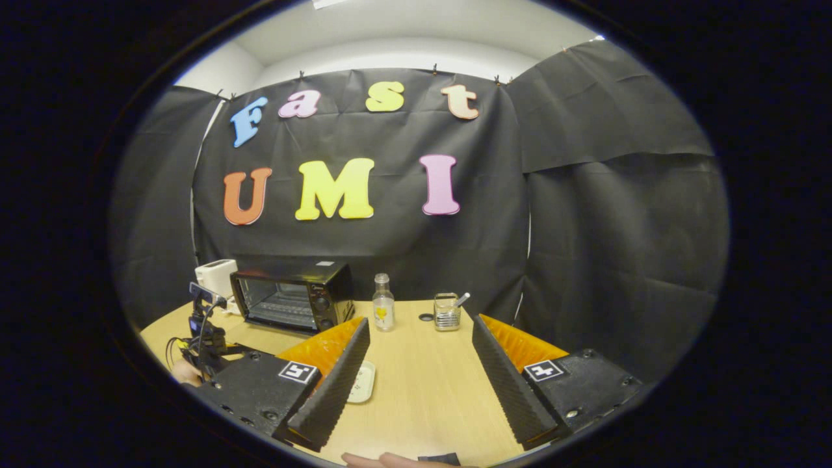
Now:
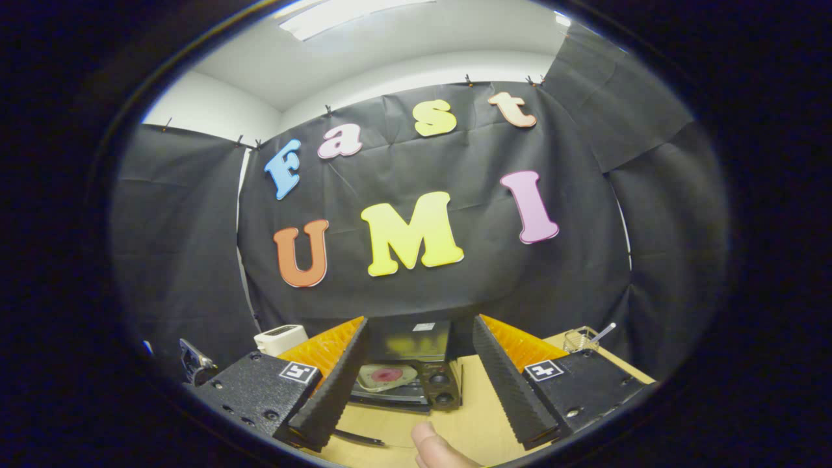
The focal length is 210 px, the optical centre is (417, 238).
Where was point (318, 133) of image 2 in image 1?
[284, 94]
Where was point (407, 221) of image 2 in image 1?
[334, 178]
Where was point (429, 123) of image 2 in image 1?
[379, 101]
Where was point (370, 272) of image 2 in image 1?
[297, 215]
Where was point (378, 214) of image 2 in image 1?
[313, 169]
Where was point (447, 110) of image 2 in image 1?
[399, 92]
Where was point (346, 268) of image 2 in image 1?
[278, 210]
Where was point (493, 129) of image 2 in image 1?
[433, 115]
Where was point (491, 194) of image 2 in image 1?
[409, 168]
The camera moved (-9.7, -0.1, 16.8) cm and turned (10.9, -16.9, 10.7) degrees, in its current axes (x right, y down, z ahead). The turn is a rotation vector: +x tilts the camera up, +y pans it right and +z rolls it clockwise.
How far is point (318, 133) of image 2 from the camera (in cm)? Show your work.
In image 1: (284, 94)
Lens distortion: too large to triangulate
Depth by eye ≈ 88.4 cm
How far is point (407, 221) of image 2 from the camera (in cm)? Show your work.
In image 1: (334, 178)
Lens distortion: too large to triangulate
Depth by eye ≈ 76.7 cm
